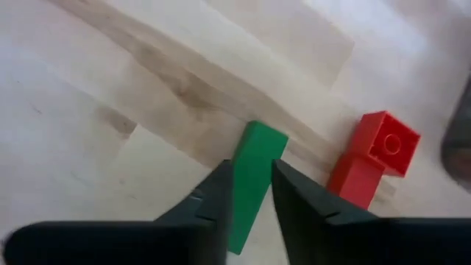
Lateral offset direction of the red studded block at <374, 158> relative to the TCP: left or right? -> right
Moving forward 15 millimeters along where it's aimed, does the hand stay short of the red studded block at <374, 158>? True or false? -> true
